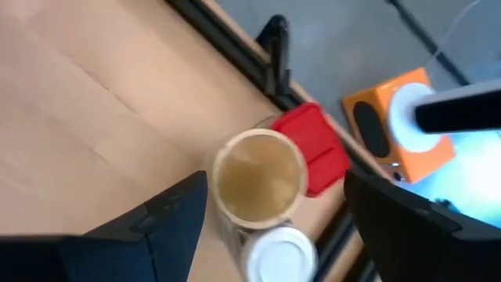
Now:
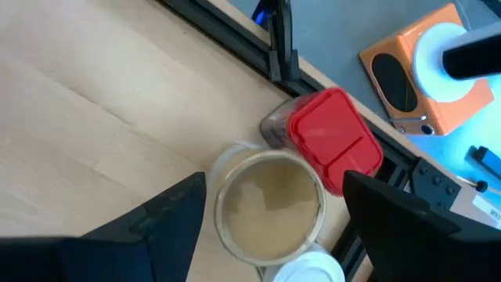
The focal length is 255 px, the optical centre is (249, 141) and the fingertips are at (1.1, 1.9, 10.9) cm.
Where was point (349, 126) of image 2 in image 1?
[323, 137]
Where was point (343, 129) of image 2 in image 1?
[318, 138]
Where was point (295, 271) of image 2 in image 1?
[271, 242]
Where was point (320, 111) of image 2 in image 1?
[301, 120]
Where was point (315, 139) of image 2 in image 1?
[296, 141]
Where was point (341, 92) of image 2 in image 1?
[320, 107]
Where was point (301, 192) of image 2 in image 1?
[285, 172]
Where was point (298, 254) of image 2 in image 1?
[274, 226]
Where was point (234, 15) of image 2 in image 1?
[241, 34]
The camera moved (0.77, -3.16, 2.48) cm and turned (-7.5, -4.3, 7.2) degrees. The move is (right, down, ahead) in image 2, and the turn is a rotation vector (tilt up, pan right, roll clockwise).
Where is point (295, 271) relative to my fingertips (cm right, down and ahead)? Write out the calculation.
Match in image 1: (271, 242)
Lens distortion: small
Corrected for the turn = (271, 242) rotated by (7.5, 4.3, -7.2) degrees = (299, 201)
Parallax in y = 201 - 271 = -70 px
Pixels from centre = 201 - 141 = 60 px
Depth = (focal length * move down - pixels from centre * move ahead) / parallax = (255 * (-3.16) - 60 * 2.48) / (-70) = (-805.8 - 148.8) / (-70) = -954.6 / (-70) = 13.6 cm
Right of the camera = (x - centre x) * depth / focal length = (295 - 249) * 13.6 / 255 = 2.5 cm
Down from the camera = (y - centre y) * depth / focal length = (271 - 141) * 13.6 / 255 = 6.9 cm
From the fingertips = (right, down, depth) - fingertips = (2.5, 6.9, 13.6) - (1.1, 1.9, 10.9) = (1.4, 5.0, 2.7) cm
Is that point where the fingertips would close? no
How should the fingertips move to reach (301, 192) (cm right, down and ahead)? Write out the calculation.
Match in image 1: (285, 172)
Lens distortion: small
Corrected for the turn = (285, 172) rotated by (7.5, 4.3, -7.2) degrees = (306, 133)
Parallax in y = 133 - 192 = -59 px
Pixels from centre = 133 - 141 = -8 px
Depth = (focal length * move down - pixels from centre * move ahead) / parallax = (255 * (-3.16) - (-8) * 2.48) / (-59) = (-805.8 - (-19.84)) / (-59) = -785.96 / (-59) = 13.3 cm
Right of the camera = (x - centre x) * depth / focal length = (301 - 249) * 13.3 / 255 = 2.7 cm
Down from the camera = (y - centre y) * depth / focal length = (192 - 141) * 13.3 / 255 = 2.7 cm
From the fingertips = (right, down, depth) - fingertips = (2.7, 2.7, 13.3) - (1.1, 1.9, 10.9) = (1.6, 0.8, 2.4) cm
Is that point where the fingertips would close? no
